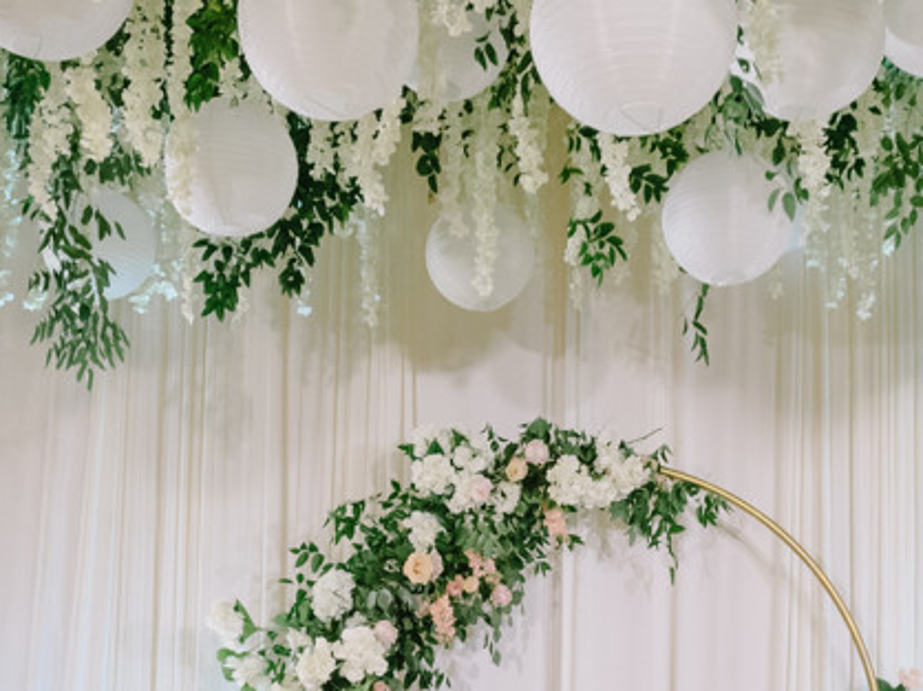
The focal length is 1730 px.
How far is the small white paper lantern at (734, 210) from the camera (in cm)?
365.0
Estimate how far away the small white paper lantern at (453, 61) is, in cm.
361.9
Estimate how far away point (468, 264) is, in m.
4.359
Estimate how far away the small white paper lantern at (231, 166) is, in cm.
346.7
